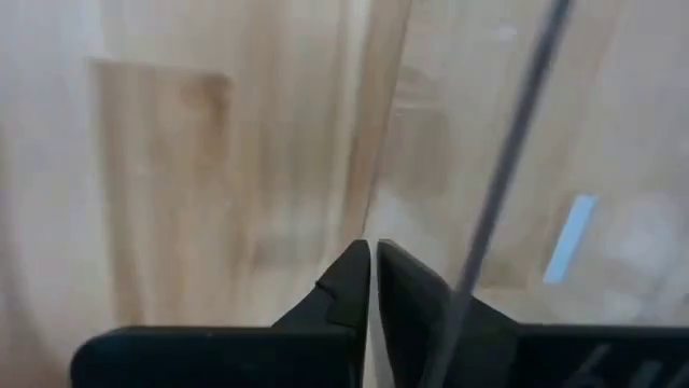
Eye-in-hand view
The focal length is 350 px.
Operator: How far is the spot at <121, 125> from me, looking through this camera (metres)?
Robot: 0.117
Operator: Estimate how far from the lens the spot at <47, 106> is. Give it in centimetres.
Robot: 11.2
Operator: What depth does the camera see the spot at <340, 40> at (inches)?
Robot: 4.6
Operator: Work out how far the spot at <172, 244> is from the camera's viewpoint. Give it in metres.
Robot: 0.132
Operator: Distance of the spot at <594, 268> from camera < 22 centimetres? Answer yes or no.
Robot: yes
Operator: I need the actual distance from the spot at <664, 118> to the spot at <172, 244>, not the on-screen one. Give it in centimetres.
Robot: 20.2
